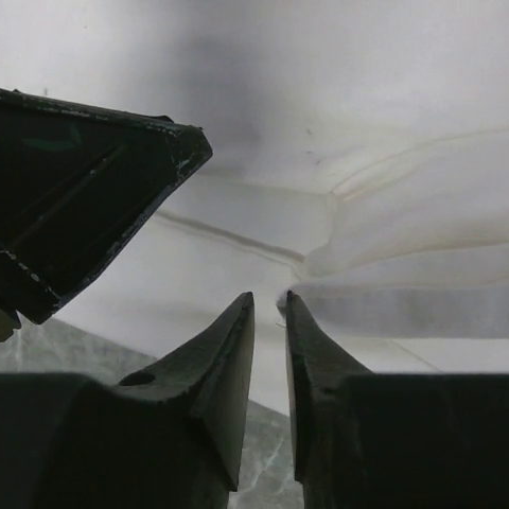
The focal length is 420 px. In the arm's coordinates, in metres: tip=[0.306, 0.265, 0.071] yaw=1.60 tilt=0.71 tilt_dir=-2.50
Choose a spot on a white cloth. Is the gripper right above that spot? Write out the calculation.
White cloth: at (410, 172)
Going straight down, the gripper lands at: (324, 259)
Gap right in the picture ≈ 0.035 m
Gap up in the picture ≈ 0.042 m
Picture right, in the arm's axes = (cos(yaw), sin(yaw)) = (cos(1.60), sin(1.60)) = (-0.029, 1.000)
Picture up, in the arm's axes = (-sin(yaw), cos(yaw)) = (-1.000, -0.029)
Move = gap right * picture right + gap up * picture up = 0.035 * (-0.029, 1.000) + 0.042 * (-1.000, -0.029) = (-0.043, 0.034) m
New position = tip + move = (0.306, 0.265) + (-0.043, 0.034) = (0.263, 0.299) m
Distance to move = sqrt((-0.043)^2 + 0.034^2) = 0.055 m
Lined up (within 0.02 m)? 0.055 >= 0.02, so no
